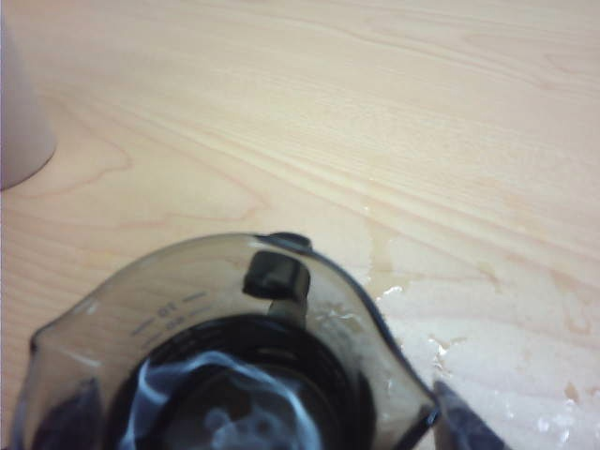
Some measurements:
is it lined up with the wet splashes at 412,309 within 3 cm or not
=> no
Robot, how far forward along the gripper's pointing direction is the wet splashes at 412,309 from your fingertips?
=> Roughly 45 mm ahead of the tips.
